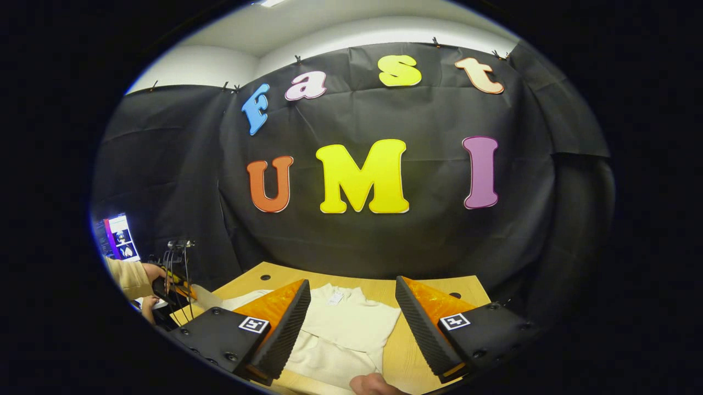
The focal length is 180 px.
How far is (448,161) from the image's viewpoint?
618 mm

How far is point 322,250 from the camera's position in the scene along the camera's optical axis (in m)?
0.831

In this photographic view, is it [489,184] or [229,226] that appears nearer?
[489,184]

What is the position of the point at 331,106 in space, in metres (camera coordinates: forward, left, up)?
(0.728, 0.100, 0.519)

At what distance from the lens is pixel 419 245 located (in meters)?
0.697

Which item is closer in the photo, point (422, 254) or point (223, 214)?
point (422, 254)

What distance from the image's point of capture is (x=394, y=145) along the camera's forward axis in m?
0.674

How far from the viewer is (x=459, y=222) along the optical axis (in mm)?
636

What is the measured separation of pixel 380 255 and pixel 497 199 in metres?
0.603

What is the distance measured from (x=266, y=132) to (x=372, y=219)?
800 millimetres

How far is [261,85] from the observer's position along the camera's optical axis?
0.836 metres

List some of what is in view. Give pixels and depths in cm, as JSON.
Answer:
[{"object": "garment", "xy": [351, 323], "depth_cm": 45.2}]

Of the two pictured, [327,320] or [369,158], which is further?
[369,158]

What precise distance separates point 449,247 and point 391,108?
0.735 meters

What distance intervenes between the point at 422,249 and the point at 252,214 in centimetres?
94.7

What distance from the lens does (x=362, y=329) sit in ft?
1.379

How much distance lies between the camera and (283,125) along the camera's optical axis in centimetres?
81.7

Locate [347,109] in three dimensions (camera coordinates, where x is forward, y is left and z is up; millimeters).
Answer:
(708, 23, 480)
